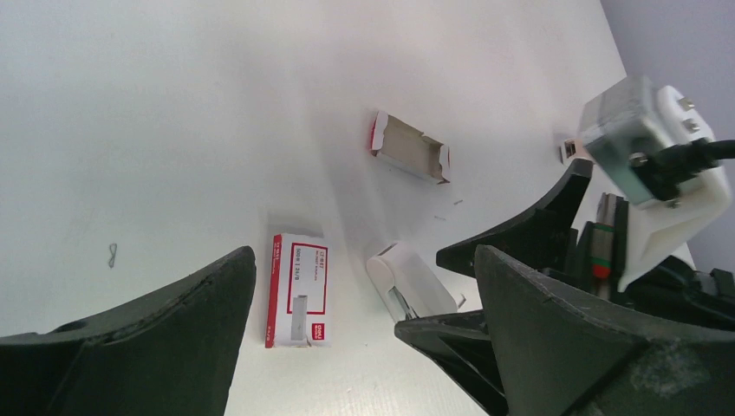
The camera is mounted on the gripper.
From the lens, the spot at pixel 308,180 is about 265 millimetres away.
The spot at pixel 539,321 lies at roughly 95 millimetres from the camera.
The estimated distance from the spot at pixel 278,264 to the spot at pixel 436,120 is 212 millimetres.
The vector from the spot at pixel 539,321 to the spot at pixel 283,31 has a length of 275 millimetres.
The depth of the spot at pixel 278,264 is 225 millimetres.
